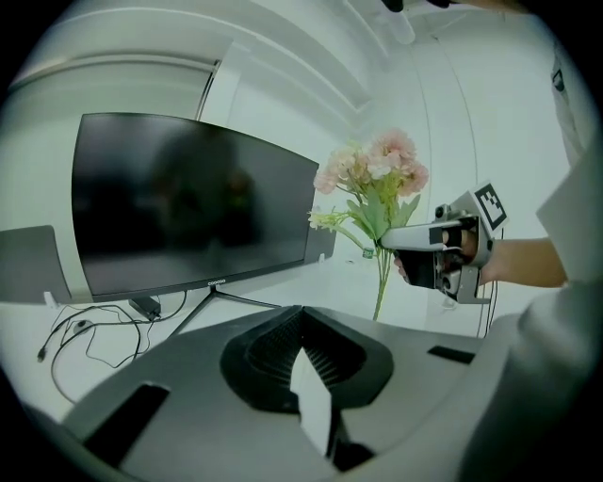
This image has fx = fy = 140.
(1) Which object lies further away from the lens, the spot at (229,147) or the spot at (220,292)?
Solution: the spot at (220,292)
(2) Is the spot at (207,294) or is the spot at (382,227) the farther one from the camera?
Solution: the spot at (207,294)
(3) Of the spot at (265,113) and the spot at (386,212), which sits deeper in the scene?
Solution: the spot at (265,113)
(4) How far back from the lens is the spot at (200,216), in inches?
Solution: roughly 10.1 inches
